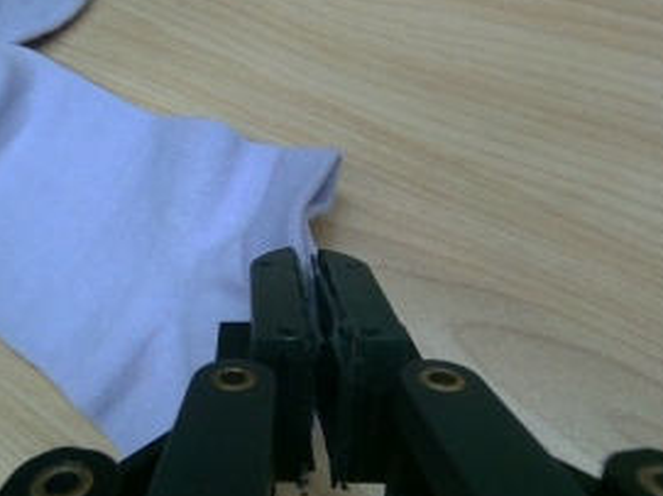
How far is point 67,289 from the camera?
0.135m

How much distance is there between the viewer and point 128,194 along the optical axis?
15.0 centimetres

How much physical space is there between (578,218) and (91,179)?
13.8cm

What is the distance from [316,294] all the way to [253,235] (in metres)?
0.037

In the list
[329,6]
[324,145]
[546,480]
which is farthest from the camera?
[329,6]

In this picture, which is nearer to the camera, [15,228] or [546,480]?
[546,480]

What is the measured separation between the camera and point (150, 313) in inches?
4.84

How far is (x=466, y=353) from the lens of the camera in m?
0.135

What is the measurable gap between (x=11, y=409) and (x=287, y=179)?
0.094m

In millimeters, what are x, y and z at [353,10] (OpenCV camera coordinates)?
(7, -80, 184)

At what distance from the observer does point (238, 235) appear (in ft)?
0.428

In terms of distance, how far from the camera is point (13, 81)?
16.0 cm

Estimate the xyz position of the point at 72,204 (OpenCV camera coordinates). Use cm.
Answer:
(-7.8, -1.3, 15.2)

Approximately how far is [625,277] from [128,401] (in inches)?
4.90

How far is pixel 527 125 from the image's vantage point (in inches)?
6.41

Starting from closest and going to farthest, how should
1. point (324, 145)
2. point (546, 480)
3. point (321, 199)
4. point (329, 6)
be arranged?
point (546, 480) < point (321, 199) < point (324, 145) < point (329, 6)

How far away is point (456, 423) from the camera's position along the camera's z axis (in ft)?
0.204

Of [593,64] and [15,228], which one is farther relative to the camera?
[593,64]

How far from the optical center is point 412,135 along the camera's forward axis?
0.162 meters

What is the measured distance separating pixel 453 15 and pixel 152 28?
10.3 centimetres

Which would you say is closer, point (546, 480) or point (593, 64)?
point (546, 480)

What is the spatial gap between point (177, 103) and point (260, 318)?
0.113m

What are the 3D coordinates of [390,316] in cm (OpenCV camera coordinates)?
(0.9, 1.0, 8.2)
